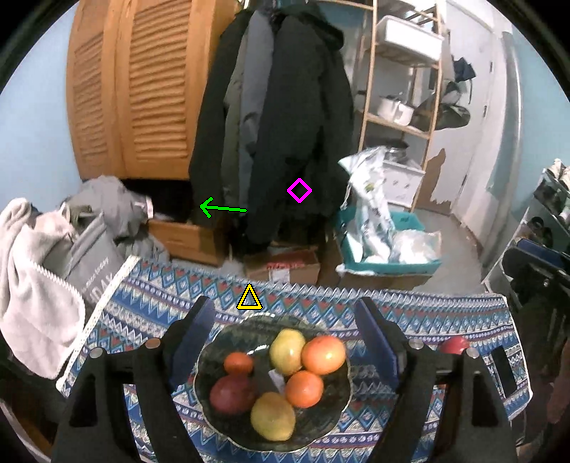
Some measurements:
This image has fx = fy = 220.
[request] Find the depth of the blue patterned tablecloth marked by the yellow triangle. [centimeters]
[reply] 43.3 centimeters
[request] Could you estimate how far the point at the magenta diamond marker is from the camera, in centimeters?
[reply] 66.7 centimeters
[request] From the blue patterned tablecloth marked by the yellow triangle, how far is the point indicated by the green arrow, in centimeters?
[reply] 35.1 centimeters
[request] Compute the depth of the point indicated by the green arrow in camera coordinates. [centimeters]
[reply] 63.7 centimeters
